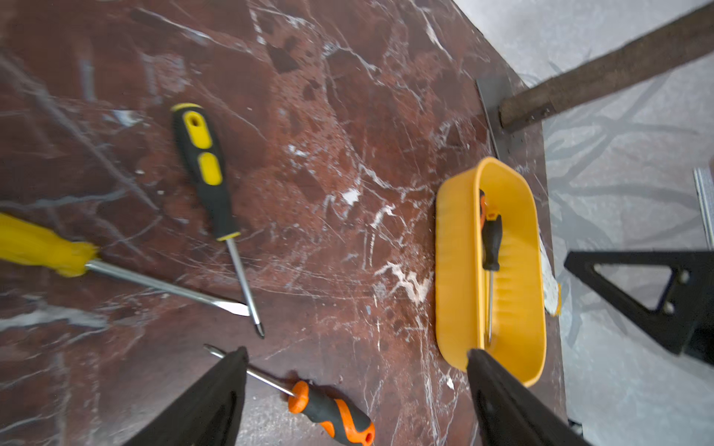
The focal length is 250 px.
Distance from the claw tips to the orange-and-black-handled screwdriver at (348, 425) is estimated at 5 inches.
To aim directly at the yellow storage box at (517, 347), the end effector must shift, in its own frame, down.
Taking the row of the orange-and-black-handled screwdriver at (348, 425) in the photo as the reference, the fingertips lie above it.
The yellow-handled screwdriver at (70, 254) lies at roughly 5 inches from the camera.
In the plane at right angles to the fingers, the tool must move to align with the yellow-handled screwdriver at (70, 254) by 6 inches left and 1 inch up.
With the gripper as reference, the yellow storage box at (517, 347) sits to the right.
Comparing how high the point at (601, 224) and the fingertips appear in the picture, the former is higher.
